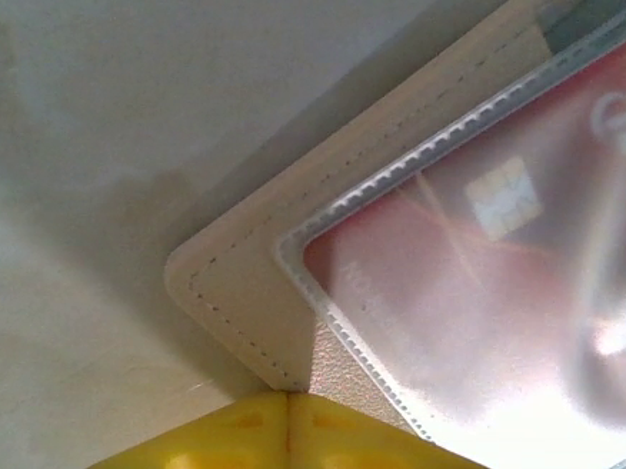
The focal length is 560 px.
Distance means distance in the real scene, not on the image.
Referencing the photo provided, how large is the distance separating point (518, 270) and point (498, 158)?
0.064 ft

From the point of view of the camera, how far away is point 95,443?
0.09 metres

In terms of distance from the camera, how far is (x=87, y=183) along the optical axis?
6.8 centimetres

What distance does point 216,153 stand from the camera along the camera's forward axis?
0.07 metres

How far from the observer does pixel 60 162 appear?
2.59 inches

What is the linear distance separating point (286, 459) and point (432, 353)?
0.107 feet

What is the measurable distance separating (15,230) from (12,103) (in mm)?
16

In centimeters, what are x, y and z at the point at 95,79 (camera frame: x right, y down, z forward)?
(-2.5, -1.8, 6.3)

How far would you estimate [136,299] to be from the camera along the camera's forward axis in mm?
77

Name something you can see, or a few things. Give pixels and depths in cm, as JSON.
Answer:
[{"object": "card holder", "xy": [243, 286], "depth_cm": 8.0}]

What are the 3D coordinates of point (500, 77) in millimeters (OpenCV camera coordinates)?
(25, -21, 76)

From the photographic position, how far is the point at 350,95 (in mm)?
74

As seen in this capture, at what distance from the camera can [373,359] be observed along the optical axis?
3.55 inches

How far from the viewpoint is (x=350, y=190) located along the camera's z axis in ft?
0.25
